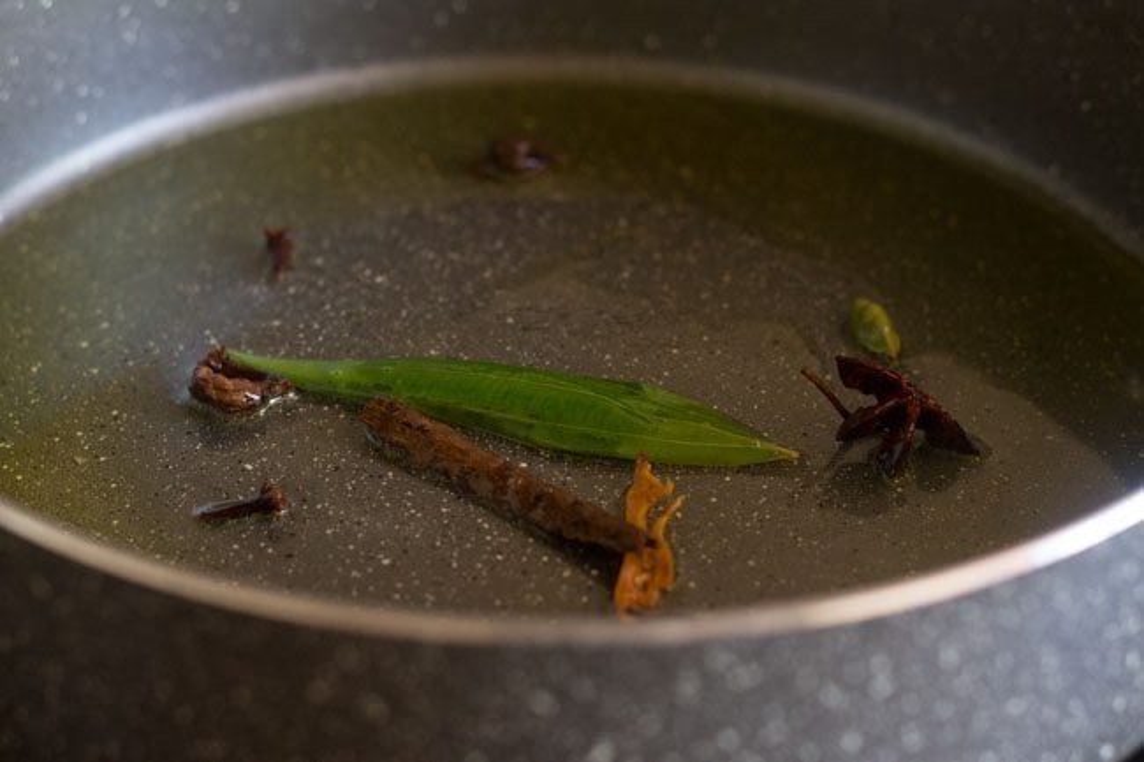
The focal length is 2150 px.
| point x=389, y=534 depth from viewpoint | 35.5 centimetres. |
| closer to camera (point x=579, y=102 vs the star anise at x=891, y=412) | The star anise at x=891, y=412. |
| the whole spice at x=537, y=409 depth estimate | 37.0 centimetres. |
| the orange mace piece at x=652, y=556 depth value | 34.4 centimetres. |
| camera depth of point x=729, y=329 | 40.1 centimetres. |
| est. distance the whole spice at x=537, y=409 to point x=729, y=329 | 4.9 centimetres. |
| point x=447, y=491 distance from lens | 36.1 centimetres. |
